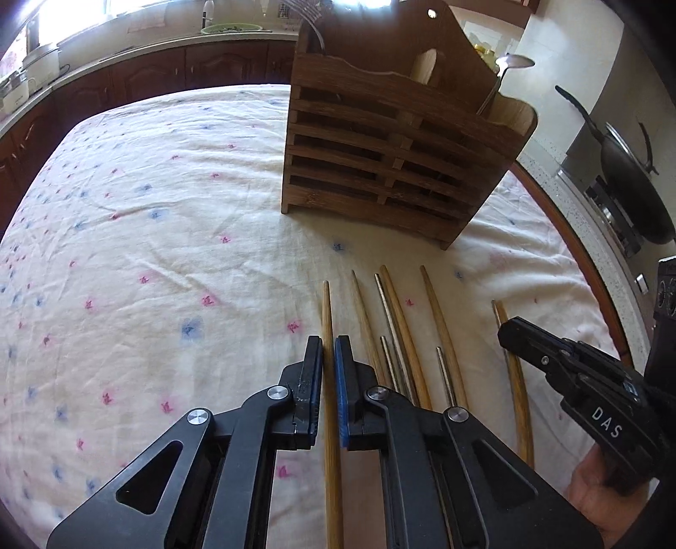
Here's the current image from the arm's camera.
Give me the range from the camera to the tablecloth at [148, 203]. around 16.6 centimeters
Which is farther away in this picture, the wooden holder at [397, 139] or the surface at [233, 146]? the surface at [233, 146]
How far is the surface at [474, 218] from me, looking through this camera? around 23.8 centimeters
